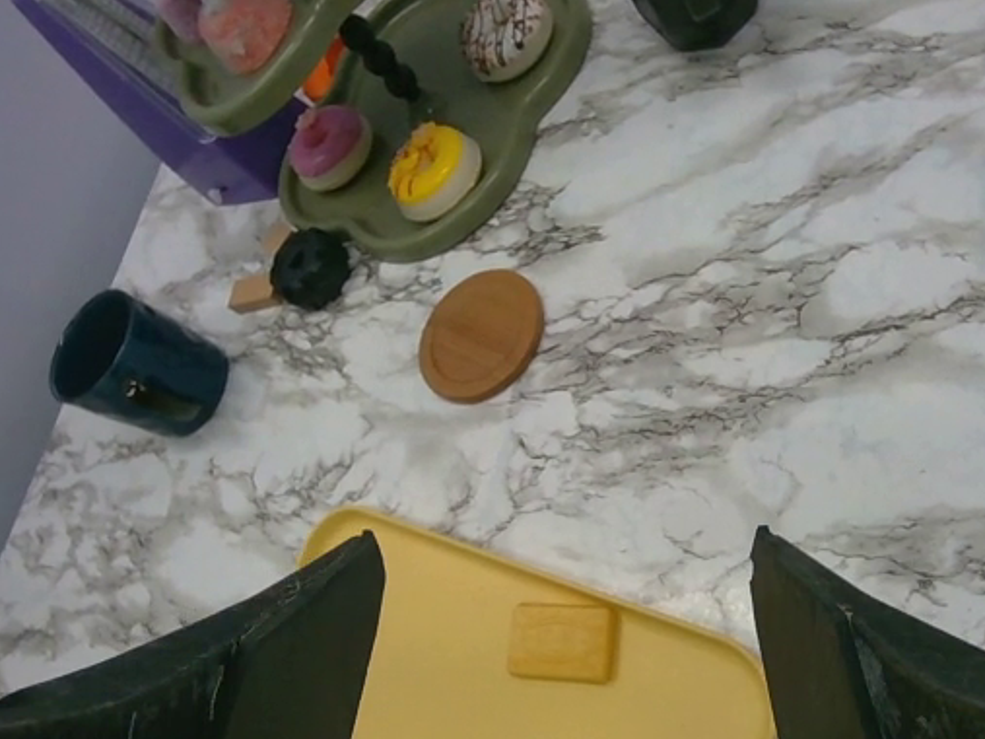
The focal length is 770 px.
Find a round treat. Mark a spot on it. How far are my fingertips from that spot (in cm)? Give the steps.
Where the fingertips would meet: at (564, 556), depth ≈ 14.9 cm
Round treat: at (438, 168), depth ≈ 50.7 cm
Ahead = object depth − fingertip depth = 50.7 − 14.9 = 35.8 cm
Right of the fingertips ≈ -9.9 cm
Down from the fingertips ≈ -21.1 cm
Total distance = √(ahead² + right² + down²) = √(35.8² + (-9.9)² + (-21.1)²) = 42.7 cm
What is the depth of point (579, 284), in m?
0.46
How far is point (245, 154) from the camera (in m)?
0.62
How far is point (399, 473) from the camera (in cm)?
47.6
